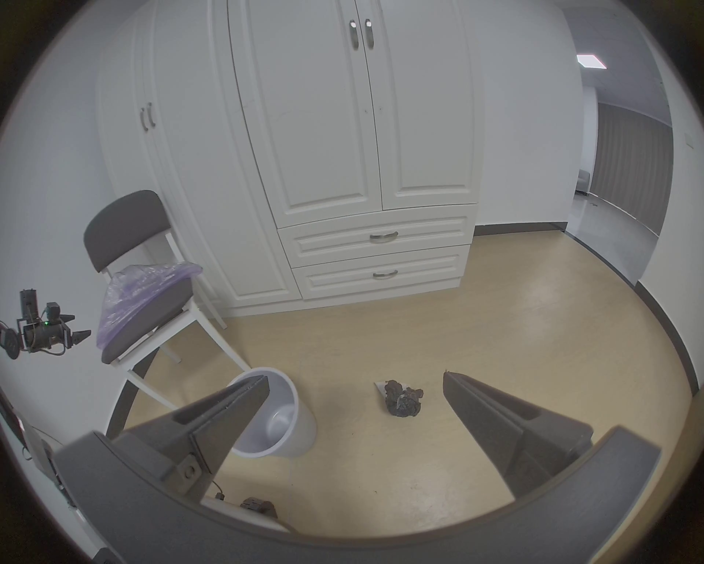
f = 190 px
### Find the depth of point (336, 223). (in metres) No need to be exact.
Point (336, 223) sits about 0.68 m away.

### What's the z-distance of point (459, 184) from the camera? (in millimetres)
The depth is 595 mm.

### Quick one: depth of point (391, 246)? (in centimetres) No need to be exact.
It's 75 cm away.

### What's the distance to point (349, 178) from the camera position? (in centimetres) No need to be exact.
58 cm or so.

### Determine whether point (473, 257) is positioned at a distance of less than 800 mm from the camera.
No

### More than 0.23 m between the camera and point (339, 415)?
Yes

